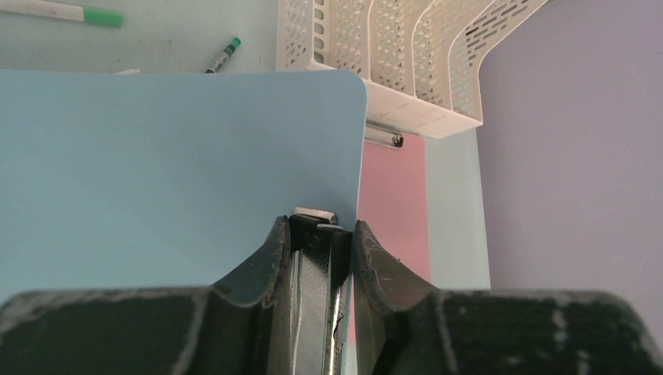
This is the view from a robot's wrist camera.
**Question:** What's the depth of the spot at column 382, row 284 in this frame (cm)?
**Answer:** approximately 8.0 centimetres

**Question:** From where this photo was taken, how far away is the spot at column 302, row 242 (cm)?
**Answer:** approximately 12.6 centimetres

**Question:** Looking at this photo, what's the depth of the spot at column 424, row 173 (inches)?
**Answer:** approximately 22.5 inches

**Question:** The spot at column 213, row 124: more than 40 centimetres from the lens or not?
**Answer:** no

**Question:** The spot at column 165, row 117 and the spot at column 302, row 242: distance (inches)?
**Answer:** approximately 4.2 inches

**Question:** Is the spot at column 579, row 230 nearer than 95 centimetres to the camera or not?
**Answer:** yes

